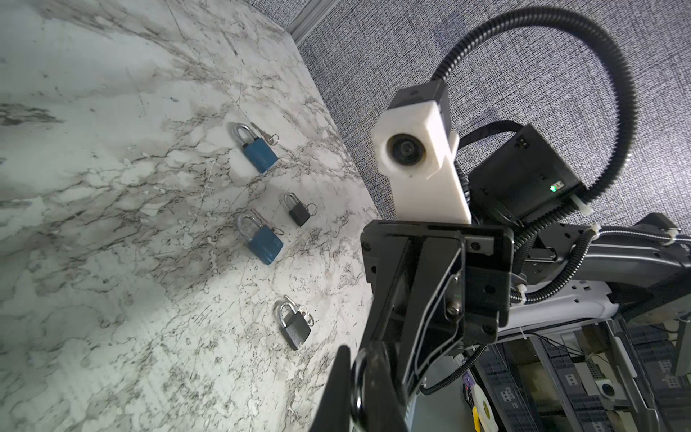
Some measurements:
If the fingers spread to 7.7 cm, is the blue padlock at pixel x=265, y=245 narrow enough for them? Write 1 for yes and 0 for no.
1
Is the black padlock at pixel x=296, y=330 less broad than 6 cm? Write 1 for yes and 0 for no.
1
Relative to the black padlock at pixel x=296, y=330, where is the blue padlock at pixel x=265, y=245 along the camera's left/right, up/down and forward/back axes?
Left by 4.0 cm, up by 9.3 cm, forward by 0.8 cm.
